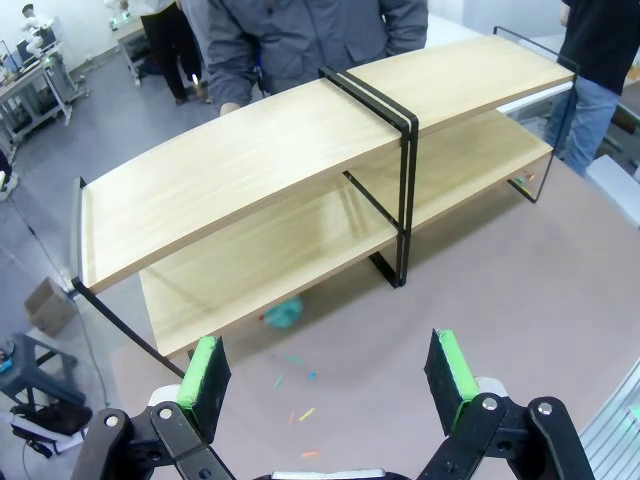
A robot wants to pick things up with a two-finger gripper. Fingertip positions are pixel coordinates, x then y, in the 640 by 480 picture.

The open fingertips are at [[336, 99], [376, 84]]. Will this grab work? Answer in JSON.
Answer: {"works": true}

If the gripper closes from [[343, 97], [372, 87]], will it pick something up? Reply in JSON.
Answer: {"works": true}

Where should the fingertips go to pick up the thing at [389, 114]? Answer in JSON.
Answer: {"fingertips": [[334, 98], [382, 86]]}

